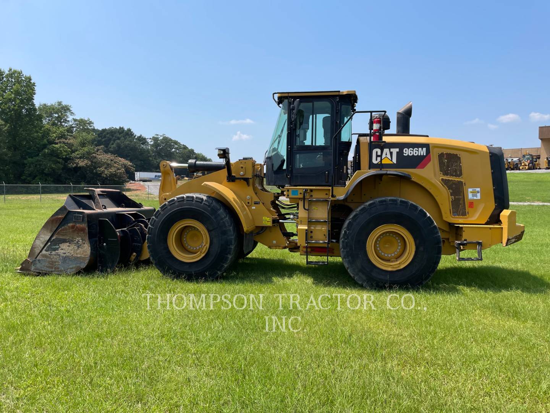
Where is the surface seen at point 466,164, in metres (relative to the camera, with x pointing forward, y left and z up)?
(5.48, -2.81, 0.62)

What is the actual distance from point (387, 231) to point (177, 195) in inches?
136

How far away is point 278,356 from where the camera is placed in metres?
3.10

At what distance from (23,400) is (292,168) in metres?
4.28

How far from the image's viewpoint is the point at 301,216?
5.68 m

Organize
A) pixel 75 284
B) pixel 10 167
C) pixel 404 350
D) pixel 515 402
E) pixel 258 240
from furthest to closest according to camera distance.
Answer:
pixel 10 167 → pixel 258 240 → pixel 75 284 → pixel 404 350 → pixel 515 402

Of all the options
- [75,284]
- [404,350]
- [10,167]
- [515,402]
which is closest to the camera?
[515,402]

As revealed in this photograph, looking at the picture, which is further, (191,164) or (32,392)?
(191,164)

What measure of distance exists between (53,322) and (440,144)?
541cm

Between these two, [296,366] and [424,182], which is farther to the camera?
[424,182]

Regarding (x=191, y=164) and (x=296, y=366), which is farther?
(x=191, y=164)

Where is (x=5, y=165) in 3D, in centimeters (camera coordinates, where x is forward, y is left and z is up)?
(4219, 3053, 461)

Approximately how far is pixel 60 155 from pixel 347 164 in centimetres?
4651

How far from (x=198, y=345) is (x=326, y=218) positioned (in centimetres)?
293

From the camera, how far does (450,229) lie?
5.61 metres

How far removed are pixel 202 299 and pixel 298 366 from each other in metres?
2.00

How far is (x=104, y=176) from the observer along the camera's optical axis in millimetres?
44781

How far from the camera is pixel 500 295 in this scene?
4.87 meters

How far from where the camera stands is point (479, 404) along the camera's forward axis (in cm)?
253

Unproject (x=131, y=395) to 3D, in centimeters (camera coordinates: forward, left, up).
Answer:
(258, 100, -131)

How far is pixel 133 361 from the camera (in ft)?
9.83

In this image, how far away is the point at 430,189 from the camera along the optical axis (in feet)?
17.9

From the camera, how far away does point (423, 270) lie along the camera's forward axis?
16.8 ft
